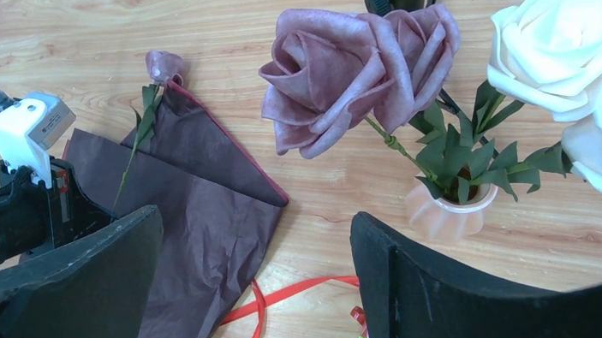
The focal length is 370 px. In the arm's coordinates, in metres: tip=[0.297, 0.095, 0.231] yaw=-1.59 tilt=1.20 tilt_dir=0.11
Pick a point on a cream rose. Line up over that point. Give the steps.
Cream rose: at (599, 139)
Going straight down, the gripper lands at: (338, 254)
Error right in the image ≈ 0.124 m
Error up in the image ≈ 0.020 m
Image right, in the arm's axes = (cos(yaw), sin(yaw)) = (cos(-1.59), sin(-1.59)) = (-0.019, -1.000)
Image up, in the arm's axes = (-sin(yaw), cos(yaw)) = (1.000, -0.019)
Move = error right × image right + error up × image up = 0.124 × (-0.019, -1.000) + 0.020 × (1.000, -0.019) = (0.018, -0.124) m
New position = tip + move = (0.297, 0.095) + (0.018, -0.124) = (0.315, -0.029) m
Distance to move = √(0.018² + (-0.124)²) = 0.125 m
Lined up before the move (within 0.02 m)? 0.125 ≥ 0.02, so no
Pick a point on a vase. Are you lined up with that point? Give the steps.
Vase: at (445, 220)
Going straight down, the gripper lands at: (338, 254)
Error right in the image ≈ 0.084 m
Error up in the image ≈ 0.011 m
Image right, in the arm's axes = (cos(yaw), sin(yaw)) = (cos(-1.59), sin(-1.59)) = (-0.019, -1.000)
Image up, in the arm's axes = (-sin(yaw), cos(yaw)) = (1.000, -0.019)
Move = error right × image right + error up × image up = 0.084 × (-0.019, -1.000) + 0.011 × (1.000, -0.019) = (0.009, -0.084) m
New position = tip + move = (0.297, 0.095) + (0.009, -0.084) = (0.306, 0.011) m
Distance to move = √(0.009² + (-0.084)²) = 0.084 m
Lined up (within 0.02 m)? 0.084 ≥ 0.02, so no
